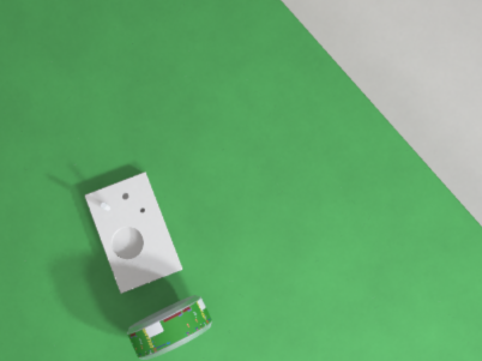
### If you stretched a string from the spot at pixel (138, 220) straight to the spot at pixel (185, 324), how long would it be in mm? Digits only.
135

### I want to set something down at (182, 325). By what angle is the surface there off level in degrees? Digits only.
21

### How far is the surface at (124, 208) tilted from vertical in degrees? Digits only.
90

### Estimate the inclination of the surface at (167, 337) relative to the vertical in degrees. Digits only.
85

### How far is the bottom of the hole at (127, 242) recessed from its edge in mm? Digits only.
12

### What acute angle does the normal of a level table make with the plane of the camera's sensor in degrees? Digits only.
81

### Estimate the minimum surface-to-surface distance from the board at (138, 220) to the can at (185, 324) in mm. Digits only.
30

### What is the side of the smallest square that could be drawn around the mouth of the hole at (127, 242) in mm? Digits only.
36

